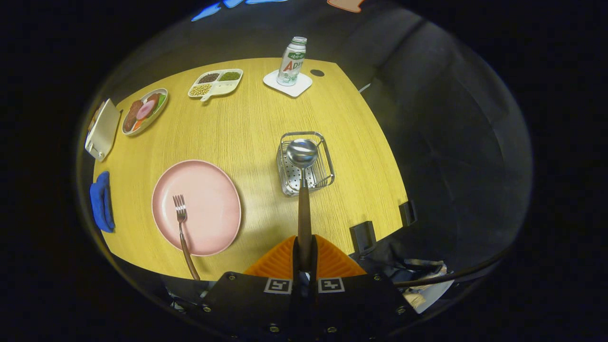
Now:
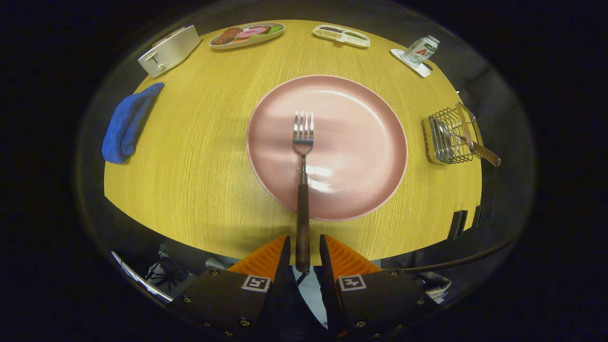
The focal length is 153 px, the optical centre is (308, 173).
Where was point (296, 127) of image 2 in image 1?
[176, 208]
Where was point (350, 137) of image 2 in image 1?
[203, 204]
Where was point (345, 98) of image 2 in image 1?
[196, 174]
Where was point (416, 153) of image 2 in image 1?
[267, 195]
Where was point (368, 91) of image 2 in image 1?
[206, 164]
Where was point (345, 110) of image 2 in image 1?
[197, 185]
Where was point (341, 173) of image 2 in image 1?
[205, 229]
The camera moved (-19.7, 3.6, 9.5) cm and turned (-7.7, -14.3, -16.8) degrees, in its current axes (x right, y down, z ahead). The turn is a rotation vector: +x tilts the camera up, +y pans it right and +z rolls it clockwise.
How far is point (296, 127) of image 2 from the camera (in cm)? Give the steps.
In image 1: (176, 208)
Lens distortion: too large to triangulate
Estimated depth ≈ 18.0 cm
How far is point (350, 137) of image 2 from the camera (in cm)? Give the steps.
In image 1: (203, 204)
Lens distortion: too large to triangulate
Estimated depth ≈ 19.0 cm
